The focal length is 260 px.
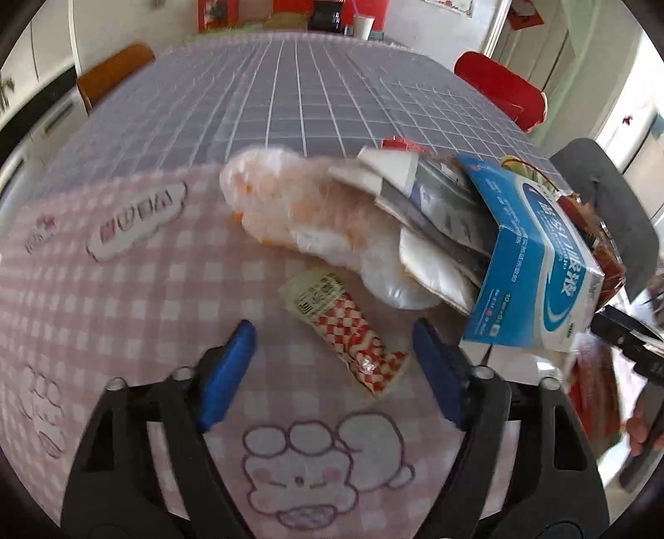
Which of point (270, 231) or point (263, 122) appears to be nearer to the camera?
point (270, 231)

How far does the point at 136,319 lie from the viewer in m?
0.113

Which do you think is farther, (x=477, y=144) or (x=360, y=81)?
(x=360, y=81)

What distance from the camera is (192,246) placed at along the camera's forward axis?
14.3 cm

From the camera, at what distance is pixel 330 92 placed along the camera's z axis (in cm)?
28.3

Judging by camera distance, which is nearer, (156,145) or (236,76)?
(156,145)

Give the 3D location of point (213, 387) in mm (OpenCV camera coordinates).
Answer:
(-38, 42, 67)

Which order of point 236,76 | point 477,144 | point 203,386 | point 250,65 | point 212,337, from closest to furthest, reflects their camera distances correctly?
point 203,386 < point 212,337 < point 477,144 < point 236,76 < point 250,65

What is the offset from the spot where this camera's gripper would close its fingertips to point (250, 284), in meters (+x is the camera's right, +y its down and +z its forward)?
(-0.045, -0.019, 0.004)

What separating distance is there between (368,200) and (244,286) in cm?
7.9

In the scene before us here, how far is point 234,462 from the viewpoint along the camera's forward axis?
8.6 centimetres

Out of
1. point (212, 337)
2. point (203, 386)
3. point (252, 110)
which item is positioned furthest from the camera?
point (252, 110)

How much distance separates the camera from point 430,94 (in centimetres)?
34.4

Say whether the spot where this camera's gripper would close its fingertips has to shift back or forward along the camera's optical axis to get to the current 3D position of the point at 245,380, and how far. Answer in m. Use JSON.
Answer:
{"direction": "back", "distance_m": 0.022}

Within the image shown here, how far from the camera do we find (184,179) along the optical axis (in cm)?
17.1

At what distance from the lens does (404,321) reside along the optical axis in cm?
13.3

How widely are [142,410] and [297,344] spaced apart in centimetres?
8.1

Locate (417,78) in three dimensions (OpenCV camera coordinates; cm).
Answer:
(16.5, -35.1, 39.4)

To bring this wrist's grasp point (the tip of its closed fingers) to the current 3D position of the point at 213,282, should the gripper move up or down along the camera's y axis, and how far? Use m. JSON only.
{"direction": "up", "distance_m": 0.020}

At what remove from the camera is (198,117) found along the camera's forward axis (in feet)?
0.741

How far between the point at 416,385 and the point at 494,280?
0.213 ft

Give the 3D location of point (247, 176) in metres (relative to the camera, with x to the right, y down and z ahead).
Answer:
(-0.047, -0.044, 0.130)

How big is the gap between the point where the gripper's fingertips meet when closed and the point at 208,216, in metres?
0.107

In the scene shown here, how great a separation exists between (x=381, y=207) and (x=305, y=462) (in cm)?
12.2

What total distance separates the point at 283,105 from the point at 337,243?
0.706 ft

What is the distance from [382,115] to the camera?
0.260 metres

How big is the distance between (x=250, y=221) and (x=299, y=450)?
0.397 feet
